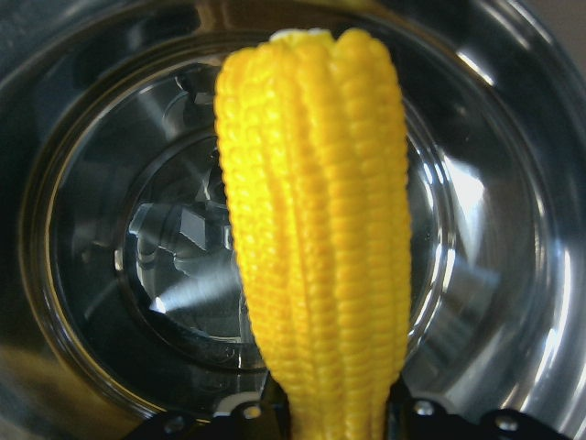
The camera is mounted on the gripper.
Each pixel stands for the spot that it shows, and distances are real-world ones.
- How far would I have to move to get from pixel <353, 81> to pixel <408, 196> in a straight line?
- The distance is about 10.9 cm.
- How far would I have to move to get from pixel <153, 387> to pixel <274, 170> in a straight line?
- The distance is about 16.8 cm.
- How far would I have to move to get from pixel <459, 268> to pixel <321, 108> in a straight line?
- The distance is about 12.4 cm.
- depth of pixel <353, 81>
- About 9.7 cm.
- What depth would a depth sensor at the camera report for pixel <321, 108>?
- The depth is 9.5 cm.
